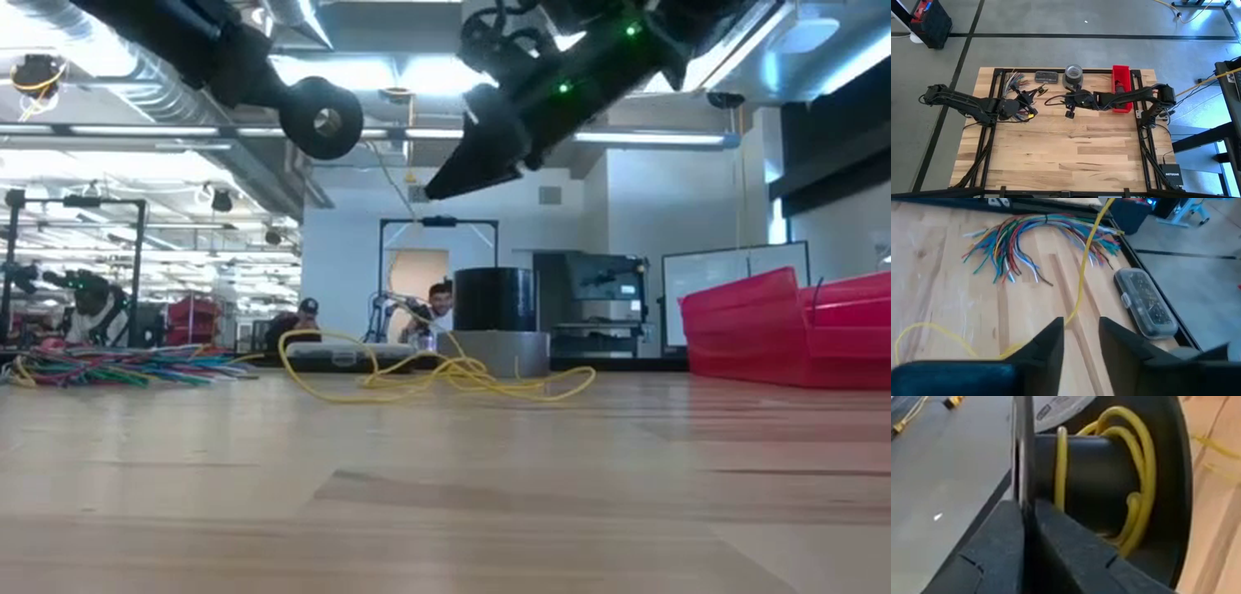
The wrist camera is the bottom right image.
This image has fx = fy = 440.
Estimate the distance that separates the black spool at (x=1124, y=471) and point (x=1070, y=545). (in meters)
0.048m

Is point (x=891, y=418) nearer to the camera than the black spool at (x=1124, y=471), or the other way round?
The black spool at (x=1124, y=471)

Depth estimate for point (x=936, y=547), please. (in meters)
1.908m

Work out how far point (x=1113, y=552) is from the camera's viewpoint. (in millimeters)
79mm

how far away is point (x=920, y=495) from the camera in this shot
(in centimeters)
226.9cm

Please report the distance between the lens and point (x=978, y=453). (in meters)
2.273m

